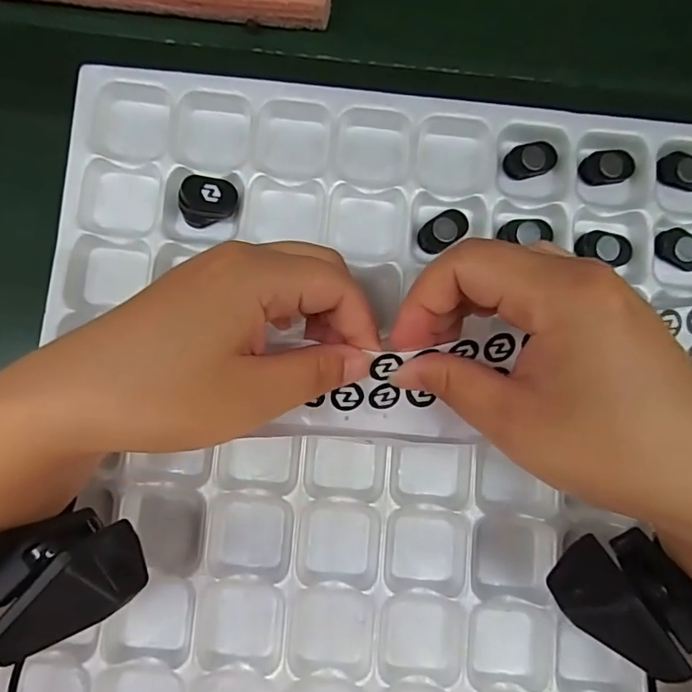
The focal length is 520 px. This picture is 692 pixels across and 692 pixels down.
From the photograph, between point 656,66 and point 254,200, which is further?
point 656,66

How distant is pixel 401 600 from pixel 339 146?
0.242m

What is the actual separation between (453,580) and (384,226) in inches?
7.61

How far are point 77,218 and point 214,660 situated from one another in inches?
9.35

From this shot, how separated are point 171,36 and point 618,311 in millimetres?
296

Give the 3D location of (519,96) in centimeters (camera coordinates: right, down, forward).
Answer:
(10.3, -14.8, 30.8)

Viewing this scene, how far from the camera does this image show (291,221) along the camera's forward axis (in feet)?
0.946

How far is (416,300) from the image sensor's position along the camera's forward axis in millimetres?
187

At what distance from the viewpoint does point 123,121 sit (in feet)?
0.941

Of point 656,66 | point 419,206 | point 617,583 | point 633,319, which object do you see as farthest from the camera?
point 656,66

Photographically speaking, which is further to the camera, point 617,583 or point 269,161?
point 269,161

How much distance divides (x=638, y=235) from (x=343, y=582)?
0.798 feet

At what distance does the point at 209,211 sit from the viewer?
0.268 meters

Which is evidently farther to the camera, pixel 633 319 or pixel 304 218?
pixel 304 218

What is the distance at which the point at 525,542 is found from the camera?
0.277 m

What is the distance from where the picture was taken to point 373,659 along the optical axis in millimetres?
256

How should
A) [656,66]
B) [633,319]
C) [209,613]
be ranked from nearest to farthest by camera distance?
[633,319] < [209,613] < [656,66]

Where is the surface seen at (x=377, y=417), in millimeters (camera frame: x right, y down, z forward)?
(13, 31, 226)

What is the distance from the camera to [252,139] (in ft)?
0.927

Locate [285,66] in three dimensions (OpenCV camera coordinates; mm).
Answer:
(-36, -168, 308)

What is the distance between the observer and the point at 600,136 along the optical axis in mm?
288

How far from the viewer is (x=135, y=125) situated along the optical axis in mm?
288

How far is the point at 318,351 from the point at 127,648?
0.187 metres
